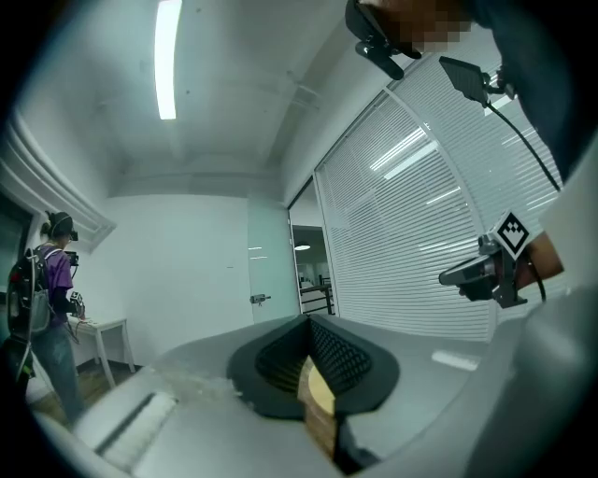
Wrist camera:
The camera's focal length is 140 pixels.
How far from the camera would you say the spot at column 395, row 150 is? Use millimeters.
735
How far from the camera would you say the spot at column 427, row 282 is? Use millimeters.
607
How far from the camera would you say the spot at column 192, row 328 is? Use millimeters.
1365
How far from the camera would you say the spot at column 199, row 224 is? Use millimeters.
1747
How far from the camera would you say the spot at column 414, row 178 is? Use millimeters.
659
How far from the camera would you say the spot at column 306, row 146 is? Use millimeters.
1641
